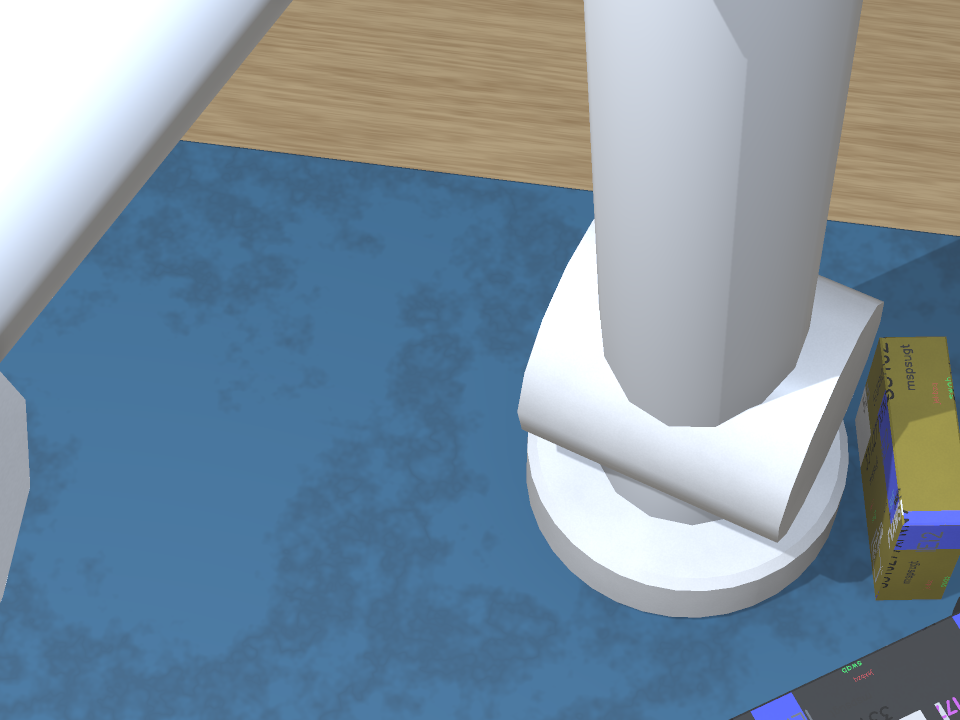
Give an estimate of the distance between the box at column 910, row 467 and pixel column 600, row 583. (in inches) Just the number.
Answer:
5.5
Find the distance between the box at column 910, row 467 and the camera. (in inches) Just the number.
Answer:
37.5
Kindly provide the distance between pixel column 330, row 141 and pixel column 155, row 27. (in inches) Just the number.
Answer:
72.4
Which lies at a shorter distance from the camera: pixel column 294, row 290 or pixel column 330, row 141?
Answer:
pixel column 294, row 290
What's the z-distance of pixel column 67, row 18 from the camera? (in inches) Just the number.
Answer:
13.9
